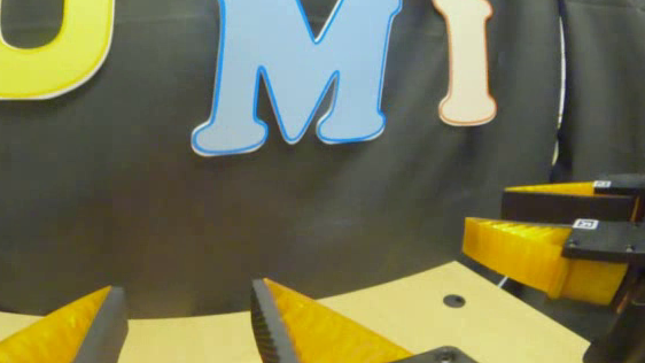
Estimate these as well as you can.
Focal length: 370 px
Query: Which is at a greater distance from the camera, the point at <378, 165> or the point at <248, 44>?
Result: point at <378, 165>
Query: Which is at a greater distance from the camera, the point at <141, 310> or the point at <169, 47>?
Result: point at <141, 310>
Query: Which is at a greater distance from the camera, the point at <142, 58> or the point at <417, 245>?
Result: point at <417, 245>
